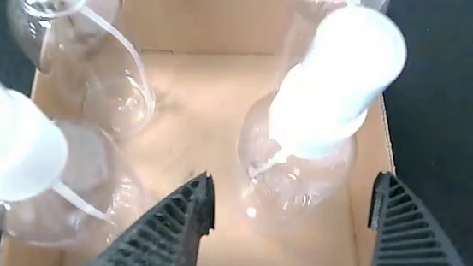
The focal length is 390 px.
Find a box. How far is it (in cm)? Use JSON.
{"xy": [209, 38], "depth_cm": 21.9}
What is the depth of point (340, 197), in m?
0.207
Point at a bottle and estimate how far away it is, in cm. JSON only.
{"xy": [64, 9], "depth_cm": 12.5}
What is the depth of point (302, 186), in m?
0.122
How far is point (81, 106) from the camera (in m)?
0.174
